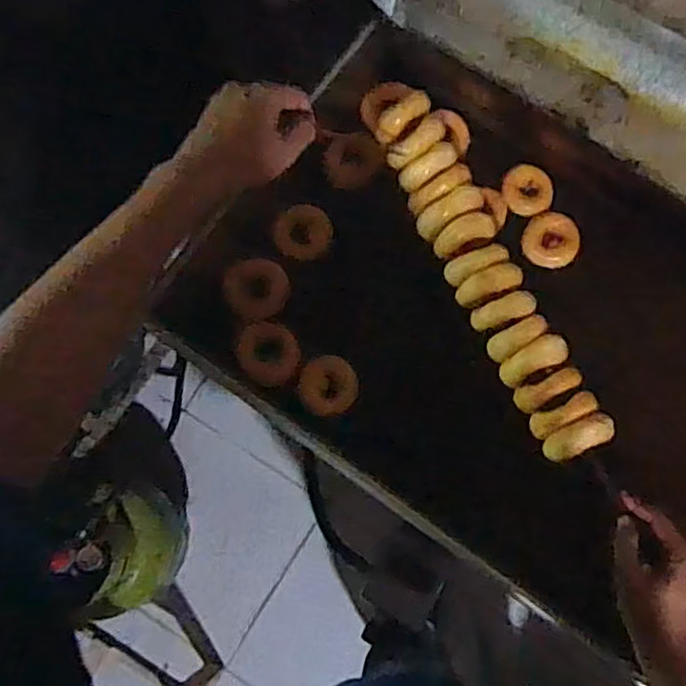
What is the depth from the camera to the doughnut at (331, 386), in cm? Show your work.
Edge pixels: (327, 355), (327, 417)
Real size parallel to the image plane: about 7.5 cm
Size in pixels = 417 - 355 = 62 px
Focal length: about 690 px
Distance = focal length * real size / size in pixels = 690 * 7.5 / 62 = 83.5 cm
